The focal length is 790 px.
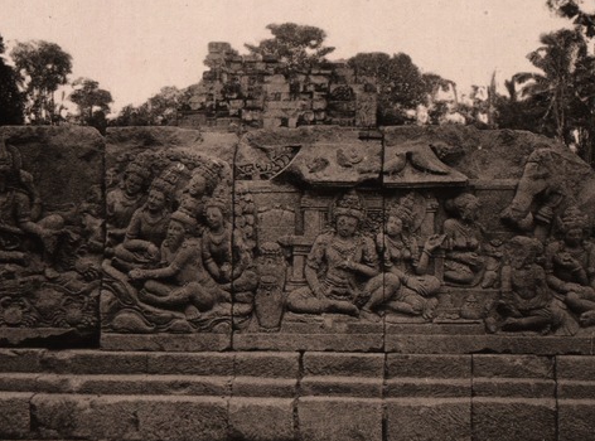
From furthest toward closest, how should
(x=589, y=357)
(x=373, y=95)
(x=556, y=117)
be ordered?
1. (x=556, y=117)
2. (x=373, y=95)
3. (x=589, y=357)

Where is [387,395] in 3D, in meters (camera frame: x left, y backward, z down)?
(-0.67, -5.88, 1.29)

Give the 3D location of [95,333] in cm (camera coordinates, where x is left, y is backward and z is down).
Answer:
(160, -640, 89)

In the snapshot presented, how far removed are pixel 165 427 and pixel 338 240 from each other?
74.7 inches

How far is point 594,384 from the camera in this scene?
571 centimetres

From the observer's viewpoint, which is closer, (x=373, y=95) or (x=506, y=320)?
(x=506, y=320)

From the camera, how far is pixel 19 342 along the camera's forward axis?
643 cm

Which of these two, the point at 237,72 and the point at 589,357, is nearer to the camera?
the point at 589,357

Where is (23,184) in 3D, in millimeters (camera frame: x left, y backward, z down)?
(2210, -6498, -294)

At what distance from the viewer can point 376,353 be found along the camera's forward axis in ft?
19.8

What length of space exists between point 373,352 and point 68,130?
3.02 meters

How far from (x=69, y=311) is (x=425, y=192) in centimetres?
297

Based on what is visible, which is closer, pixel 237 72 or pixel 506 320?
pixel 506 320

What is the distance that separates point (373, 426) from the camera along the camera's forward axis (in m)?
5.76

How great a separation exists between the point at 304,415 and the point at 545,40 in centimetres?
2399

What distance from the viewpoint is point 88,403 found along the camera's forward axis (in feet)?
19.8

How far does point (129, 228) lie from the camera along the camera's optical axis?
6272 mm

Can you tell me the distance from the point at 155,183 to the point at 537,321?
311 centimetres

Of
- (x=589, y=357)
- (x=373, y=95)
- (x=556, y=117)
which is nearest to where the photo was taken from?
(x=589, y=357)

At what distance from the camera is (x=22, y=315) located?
254 inches

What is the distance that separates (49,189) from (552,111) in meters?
23.6

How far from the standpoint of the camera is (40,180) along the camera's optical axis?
21.4 feet

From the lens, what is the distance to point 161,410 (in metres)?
5.98
